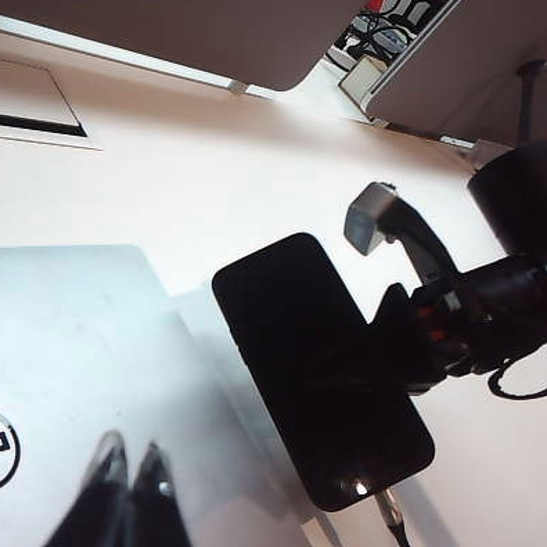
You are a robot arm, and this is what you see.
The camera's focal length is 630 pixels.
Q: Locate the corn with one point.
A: Not in view.
